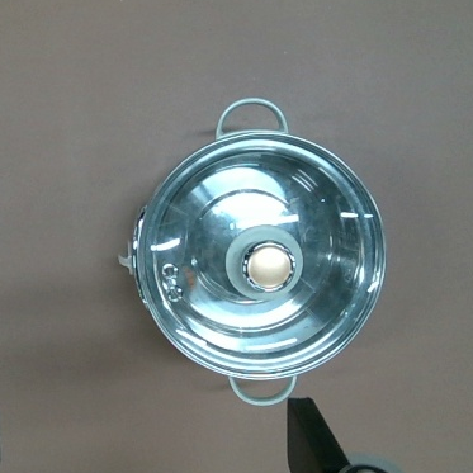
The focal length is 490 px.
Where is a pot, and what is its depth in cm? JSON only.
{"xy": [260, 263], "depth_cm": 43.6}
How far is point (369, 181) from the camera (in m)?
0.608
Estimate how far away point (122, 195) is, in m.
0.613
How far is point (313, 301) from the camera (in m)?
0.543
